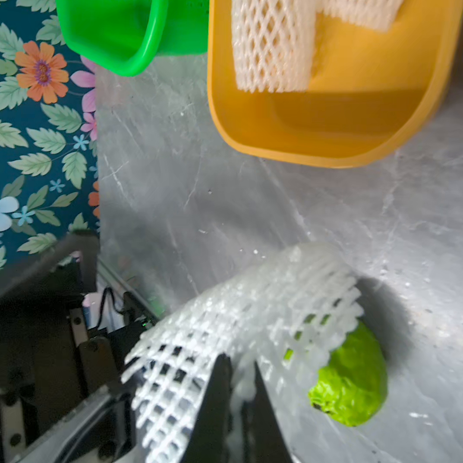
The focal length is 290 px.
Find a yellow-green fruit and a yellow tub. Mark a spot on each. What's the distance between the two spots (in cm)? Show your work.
Yellow-green fruit: at (348, 393), depth ≈ 18.4 cm
Yellow tub: at (374, 95), depth ≈ 20.5 cm
Gap in the image plane ≈ 18.5 cm
Depth gap = 20.5 - 18.4 = 2.1 cm
Total distance = sqrt(gap in the image plane^2 + depth gap^2) = sqrt(18.5^2 + 2.1^2) = 18.6 cm
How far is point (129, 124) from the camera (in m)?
0.488
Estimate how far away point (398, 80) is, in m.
0.193
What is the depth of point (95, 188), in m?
0.705
